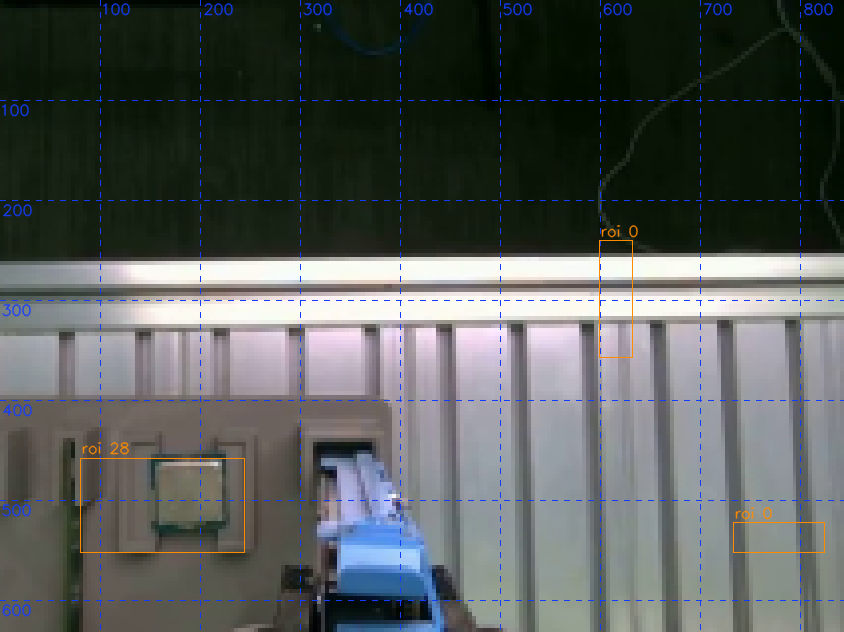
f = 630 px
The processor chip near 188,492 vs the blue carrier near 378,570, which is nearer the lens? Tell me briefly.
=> The blue carrier.
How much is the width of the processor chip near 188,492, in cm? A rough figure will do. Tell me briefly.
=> Just about 4 cm.
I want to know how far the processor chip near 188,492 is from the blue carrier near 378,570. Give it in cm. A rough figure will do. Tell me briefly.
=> roughly 20 cm
